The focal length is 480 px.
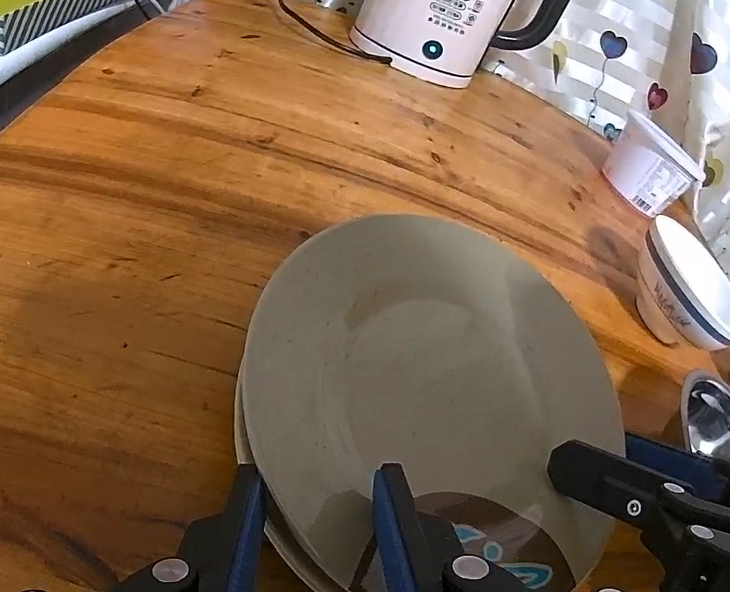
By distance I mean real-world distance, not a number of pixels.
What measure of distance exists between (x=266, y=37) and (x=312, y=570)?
442 millimetres

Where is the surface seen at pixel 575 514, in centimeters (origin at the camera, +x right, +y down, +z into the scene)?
(7.9, 7.6, 14.7)

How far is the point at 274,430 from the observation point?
12.1cm

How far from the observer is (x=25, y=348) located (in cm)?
14.1

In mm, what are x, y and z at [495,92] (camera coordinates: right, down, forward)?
(165, -257, 540)

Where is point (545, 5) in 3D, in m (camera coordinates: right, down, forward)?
(0.214, -0.340, 0.445)

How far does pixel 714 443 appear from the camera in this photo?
238 mm

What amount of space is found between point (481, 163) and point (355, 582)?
331 mm

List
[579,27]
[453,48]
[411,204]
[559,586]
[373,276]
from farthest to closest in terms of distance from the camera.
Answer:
1. [579,27]
2. [453,48]
3. [411,204]
4. [373,276]
5. [559,586]

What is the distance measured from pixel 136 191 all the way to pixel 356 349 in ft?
0.46

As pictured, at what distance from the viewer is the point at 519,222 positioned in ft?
1.07

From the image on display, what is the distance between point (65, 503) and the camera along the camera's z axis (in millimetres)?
116

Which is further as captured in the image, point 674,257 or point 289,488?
point 674,257

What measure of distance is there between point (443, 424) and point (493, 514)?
0.118ft

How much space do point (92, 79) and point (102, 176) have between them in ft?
0.40

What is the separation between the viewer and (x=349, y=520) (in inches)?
4.61

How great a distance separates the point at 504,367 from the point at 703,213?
0.82 metres

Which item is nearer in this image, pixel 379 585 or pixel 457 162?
pixel 379 585

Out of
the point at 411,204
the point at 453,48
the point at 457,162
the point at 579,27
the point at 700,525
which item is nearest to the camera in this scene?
the point at 700,525

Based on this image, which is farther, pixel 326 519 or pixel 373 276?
pixel 373 276

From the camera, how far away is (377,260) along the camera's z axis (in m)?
0.17

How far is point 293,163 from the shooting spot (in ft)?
0.88

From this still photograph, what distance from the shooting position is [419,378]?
164mm
